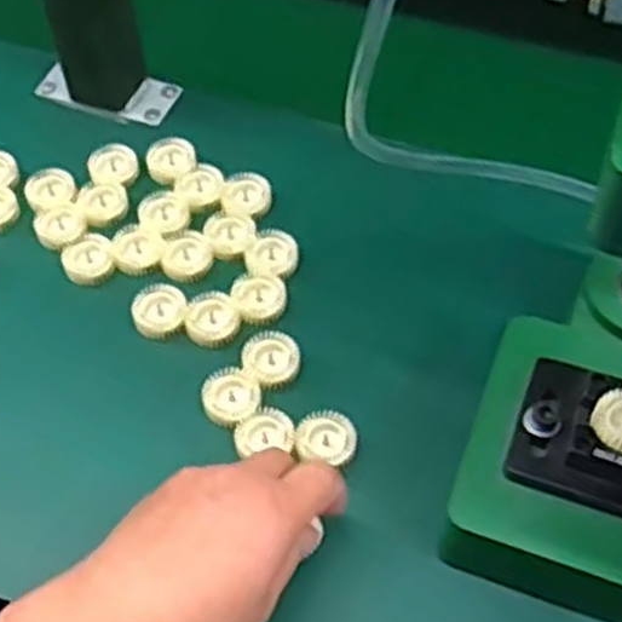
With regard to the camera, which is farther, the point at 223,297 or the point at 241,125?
the point at 241,125

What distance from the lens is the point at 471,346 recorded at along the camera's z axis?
0.531 meters

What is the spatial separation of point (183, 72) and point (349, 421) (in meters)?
0.308

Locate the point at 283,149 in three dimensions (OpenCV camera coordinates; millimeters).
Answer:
(-19, -110, 651)

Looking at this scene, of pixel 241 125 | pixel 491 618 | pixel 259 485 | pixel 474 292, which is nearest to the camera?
pixel 259 485

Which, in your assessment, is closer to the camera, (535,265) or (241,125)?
(535,265)

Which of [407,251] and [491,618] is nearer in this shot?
[491,618]

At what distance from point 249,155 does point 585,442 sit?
31.3 cm

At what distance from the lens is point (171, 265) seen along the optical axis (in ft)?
1.887

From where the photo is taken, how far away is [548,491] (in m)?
0.437

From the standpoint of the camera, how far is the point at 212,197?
60.4 cm

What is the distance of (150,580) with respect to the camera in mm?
370

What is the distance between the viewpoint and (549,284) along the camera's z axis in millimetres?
549

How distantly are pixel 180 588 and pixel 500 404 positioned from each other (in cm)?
18.2

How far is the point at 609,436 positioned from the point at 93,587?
0.235m

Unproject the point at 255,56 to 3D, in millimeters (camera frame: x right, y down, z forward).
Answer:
(-39, -180, 677)

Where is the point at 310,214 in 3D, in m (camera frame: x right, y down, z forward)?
(-0.001, -0.061, 0.608)

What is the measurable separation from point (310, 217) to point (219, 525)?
27.1cm

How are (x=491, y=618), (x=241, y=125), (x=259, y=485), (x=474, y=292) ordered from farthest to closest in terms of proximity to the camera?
(x=241, y=125)
(x=474, y=292)
(x=491, y=618)
(x=259, y=485)

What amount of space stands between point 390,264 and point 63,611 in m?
0.294

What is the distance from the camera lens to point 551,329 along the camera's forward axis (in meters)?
0.500

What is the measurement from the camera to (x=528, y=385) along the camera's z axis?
1.536 ft

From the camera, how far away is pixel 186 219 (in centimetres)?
59.6
